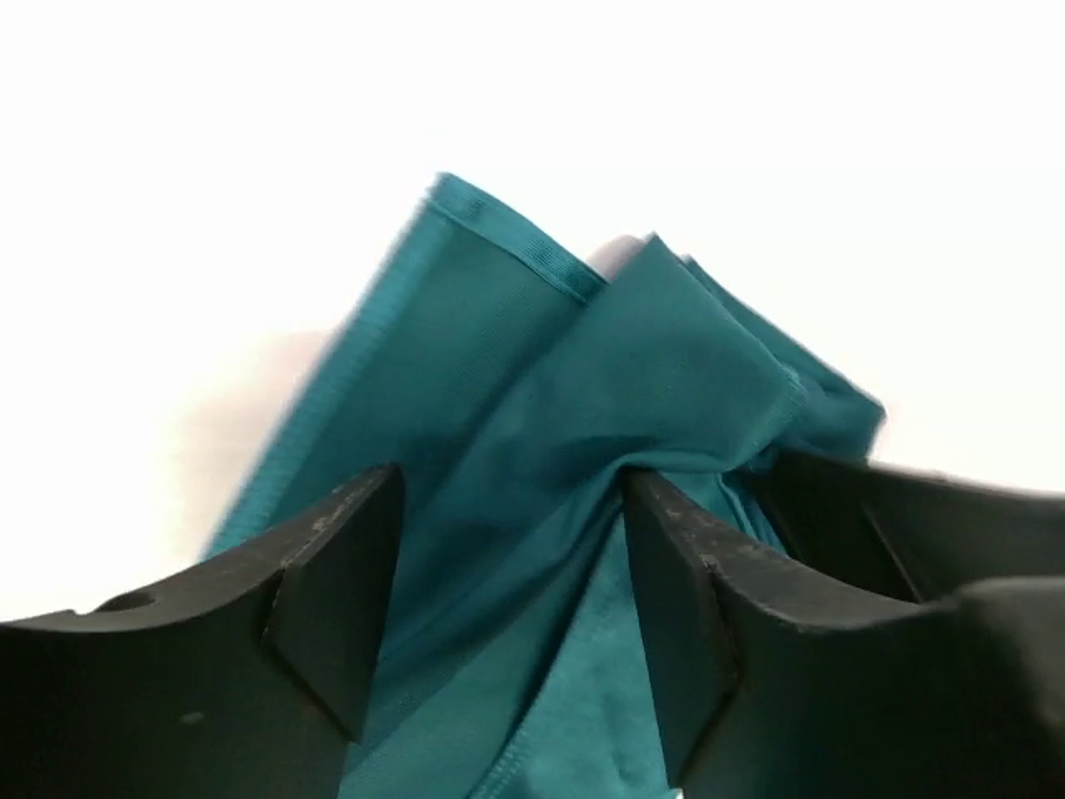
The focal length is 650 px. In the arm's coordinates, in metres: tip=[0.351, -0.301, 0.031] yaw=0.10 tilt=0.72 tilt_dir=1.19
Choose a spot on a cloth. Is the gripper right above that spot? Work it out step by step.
Cloth: at (496, 370)
Going straight down, the gripper lands at: (508, 476)
Offset right in the picture ~ 0.000 m
Offset up in the picture ~ 0.023 m
Picture right, in the arm's axes = (cos(yaw), sin(yaw)) = (cos(0.10), sin(0.10)) = (0.995, 0.100)
Picture up, in the arm's axes = (-sin(yaw), cos(yaw)) = (-0.100, 0.995)
Move = offset right * picture right + offset up * picture up = 0.000 * (0.995, 0.100) + 0.023 * (-0.100, 0.995) = (-0.002, 0.023) m
Target = tip + move = (0.351, -0.301) + (-0.002, 0.023) = (0.349, -0.278) m
Distance to move = sqrt((-0.002)**2 + 0.023**2) = 0.023 m
Lined up (within 0.02 m)? 0.023 >= 0.02, so no
